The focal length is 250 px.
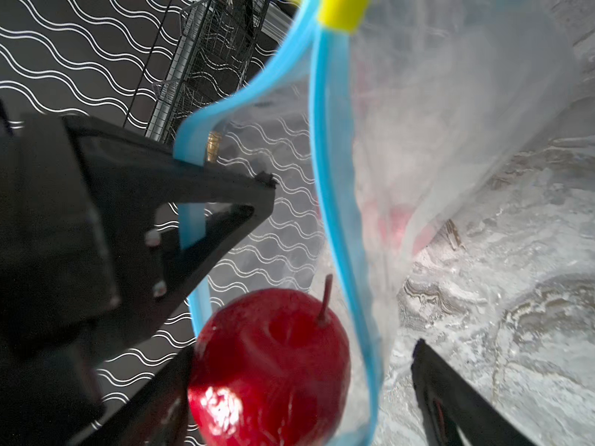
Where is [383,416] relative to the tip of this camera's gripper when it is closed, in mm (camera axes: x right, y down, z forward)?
(106, 178, 218)

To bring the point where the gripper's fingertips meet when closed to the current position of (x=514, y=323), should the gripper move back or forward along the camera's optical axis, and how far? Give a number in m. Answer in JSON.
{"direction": "forward", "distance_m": 0.128}

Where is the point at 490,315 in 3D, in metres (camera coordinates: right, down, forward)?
(0.190, 0.085, 0.242)

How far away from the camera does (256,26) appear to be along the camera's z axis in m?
0.509

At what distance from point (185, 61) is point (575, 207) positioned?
1.926ft

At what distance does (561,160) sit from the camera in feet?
0.740

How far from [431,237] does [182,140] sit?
12.86 inches

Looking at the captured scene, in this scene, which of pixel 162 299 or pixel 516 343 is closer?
pixel 162 299

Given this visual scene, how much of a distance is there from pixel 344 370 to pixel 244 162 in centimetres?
51.4

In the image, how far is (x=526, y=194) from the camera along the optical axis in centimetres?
24.3

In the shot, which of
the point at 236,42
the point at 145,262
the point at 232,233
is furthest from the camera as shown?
the point at 236,42

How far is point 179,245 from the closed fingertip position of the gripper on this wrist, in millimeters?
68

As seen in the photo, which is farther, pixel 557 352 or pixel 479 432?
pixel 557 352

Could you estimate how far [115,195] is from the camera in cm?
6.7

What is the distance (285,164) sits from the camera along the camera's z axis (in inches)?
23.16

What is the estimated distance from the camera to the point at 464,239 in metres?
0.286

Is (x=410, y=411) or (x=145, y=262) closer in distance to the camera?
(x=145, y=262)

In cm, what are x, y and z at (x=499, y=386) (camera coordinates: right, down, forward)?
(18.1, 13.7, 22.1)

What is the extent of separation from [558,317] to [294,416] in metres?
0.250

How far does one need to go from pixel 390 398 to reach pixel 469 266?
181 mm

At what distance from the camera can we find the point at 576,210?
207mm

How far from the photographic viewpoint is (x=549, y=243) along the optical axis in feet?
0.712

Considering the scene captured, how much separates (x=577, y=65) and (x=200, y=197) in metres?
0.368

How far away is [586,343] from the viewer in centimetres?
18.3

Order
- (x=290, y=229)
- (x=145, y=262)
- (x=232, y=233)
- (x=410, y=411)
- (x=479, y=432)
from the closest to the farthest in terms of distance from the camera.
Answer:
(x=479, y=432)
(x=145, y=262)
(x=232, y=233)
(x=410, y=411)
(x=290, y=229)

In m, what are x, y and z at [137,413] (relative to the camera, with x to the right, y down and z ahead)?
(-0.041, 0.045, 0.066)

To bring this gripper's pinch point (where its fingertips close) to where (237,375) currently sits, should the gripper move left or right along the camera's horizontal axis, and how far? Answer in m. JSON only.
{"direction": "left", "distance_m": 0.020}
